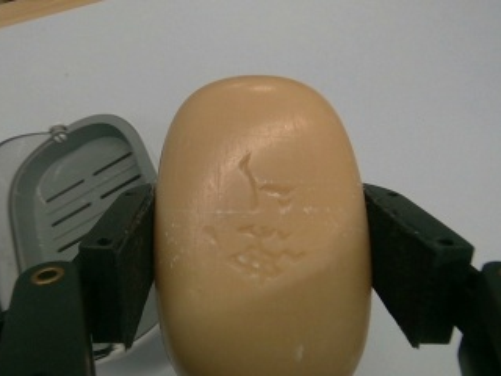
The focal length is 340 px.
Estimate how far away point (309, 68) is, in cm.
28.9
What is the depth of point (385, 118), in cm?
26.3
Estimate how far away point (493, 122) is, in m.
0.261
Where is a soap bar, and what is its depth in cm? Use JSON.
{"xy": [263, 254], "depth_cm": 7.7}
